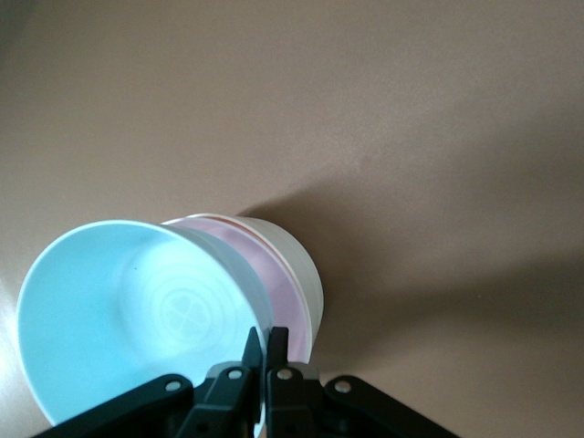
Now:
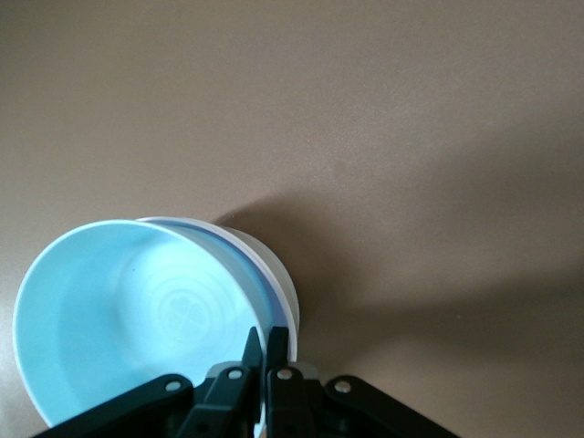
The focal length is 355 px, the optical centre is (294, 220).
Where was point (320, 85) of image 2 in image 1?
[347, 85]
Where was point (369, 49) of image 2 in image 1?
[392, 52]
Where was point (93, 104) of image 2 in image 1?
[131, 108]
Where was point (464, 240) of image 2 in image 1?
[483, 225]
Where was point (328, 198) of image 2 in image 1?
[355, 190]
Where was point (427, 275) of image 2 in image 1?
[449, 258]
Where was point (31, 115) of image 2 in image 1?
[72, 120]
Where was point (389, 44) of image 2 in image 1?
[411, 46]
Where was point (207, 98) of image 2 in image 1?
[240, 100]
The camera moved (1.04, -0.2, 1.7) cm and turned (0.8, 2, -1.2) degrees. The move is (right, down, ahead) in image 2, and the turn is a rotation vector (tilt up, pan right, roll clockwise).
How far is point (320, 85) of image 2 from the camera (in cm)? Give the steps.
Same point in image 1: (347, 85)
Lens distortion: small
With the camera's turn undone = (347, 85) rotated by (-0.8, -2, 1.2) degrees = (337, 92)
Shift in x = 337 − 320 = 17 px
Pixels from centre = 337 − 294 = 43 px
Depth = (focal length × move right − pixels from centre × move ahead) ÷ shift = (355 × 1.04 − 43 × 1.7) ÷ 17 = (369.2 − 73.1) ÷ 17 = 296.1 ÷ 17 = 17.4 cm
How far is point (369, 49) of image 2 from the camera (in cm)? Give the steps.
Same point in image 1: (392, 52)
Lens distortion: small
With the camera's turn undone = (392, 52) rotated by (-0.8, -2, 1.2) degrees = (382, 61)
Shift in x = 382 − 369 = 13 px
Pixels from centre = 382 − 294 = 88 px
Depth = (focal length × move right − pixels from centre × move ahead) ÷ shift = (355 × 1.04 − 88 × 1.7) ÷ 13 = (369.2 − 149.6) ÷ 13 = 219.6 ÷ 13 = 16.9 cm
